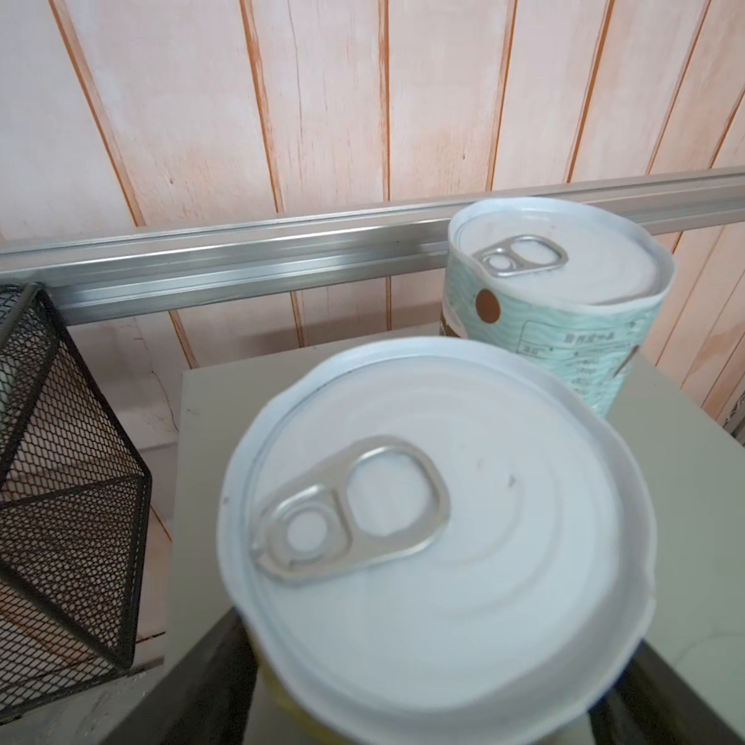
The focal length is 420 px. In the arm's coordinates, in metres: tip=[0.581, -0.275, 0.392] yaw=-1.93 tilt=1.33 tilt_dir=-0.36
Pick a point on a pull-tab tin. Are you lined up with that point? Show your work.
Pull-tab tin: at (310, 498)
Going straight down, the gripper lands at: (412, 626)
Offset right in the image ≈ -0.020 m
Offset up in the image ≈ 0.007 m
Image right, in the arm's axes = (cos(yaw), sin(yaw)) = (cos(-1.93), sin(-1.93)) = (-0.352, -0.936)
Image up, in the arm's axes = (-sin(yaw), cos(yaw)) = (0.936, -0.352)
Move = offset right × image right + offset up × image up = -0.020 × (-0.352, -0.936) + 0.007 × (0.936, -0.352) = (0.014, 0.016) m
New position = tip + move = (0.581, -0.275) + (0.014, 0.016) = (0.595, -0.259) m
Length of the move = √(0.014² + 0.016²) = 0.021 m
Lined up (within 0.02 m)? 0.021 ≥ 0.02, so no
